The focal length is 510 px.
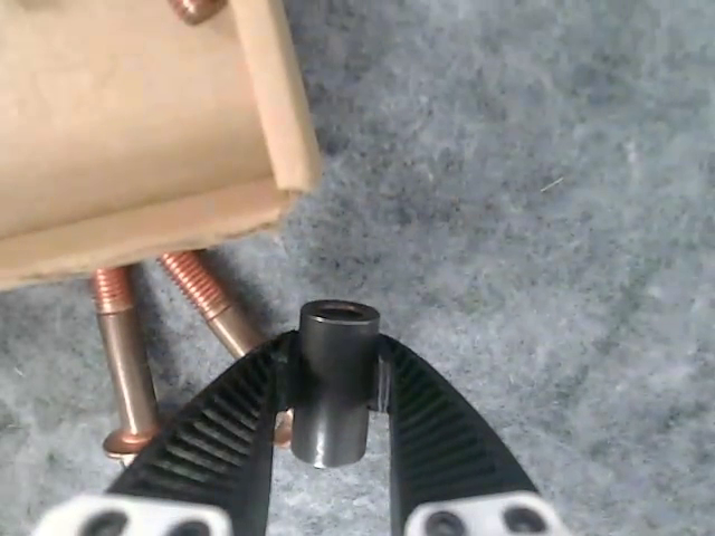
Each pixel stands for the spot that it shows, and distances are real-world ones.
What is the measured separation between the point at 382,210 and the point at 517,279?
4.0 centimetres

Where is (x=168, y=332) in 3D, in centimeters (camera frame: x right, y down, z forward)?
(-5.3, 2.0, 14.4)

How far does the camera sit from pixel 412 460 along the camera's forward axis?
0.297 ft

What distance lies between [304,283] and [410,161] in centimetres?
4.3

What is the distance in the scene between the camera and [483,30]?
0.376 feet

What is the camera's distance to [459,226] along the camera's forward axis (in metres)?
0.129

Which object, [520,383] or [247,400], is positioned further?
[520,383]

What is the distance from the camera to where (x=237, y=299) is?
0.139m

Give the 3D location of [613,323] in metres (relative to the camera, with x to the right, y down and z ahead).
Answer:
(0.069, 0.016, 0.134)

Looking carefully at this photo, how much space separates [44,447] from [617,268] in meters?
0.179

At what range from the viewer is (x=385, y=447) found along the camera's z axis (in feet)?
0.495

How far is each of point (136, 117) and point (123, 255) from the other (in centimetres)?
4.3

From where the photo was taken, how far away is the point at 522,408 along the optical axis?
0.474ft

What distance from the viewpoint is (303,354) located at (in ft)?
0.382

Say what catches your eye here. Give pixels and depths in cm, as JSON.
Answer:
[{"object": "box wall", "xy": [146, 239], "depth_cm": 9.8}, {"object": "dark sleeve", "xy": [333, 414], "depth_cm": 11.5}]

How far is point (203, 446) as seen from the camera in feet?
0.295
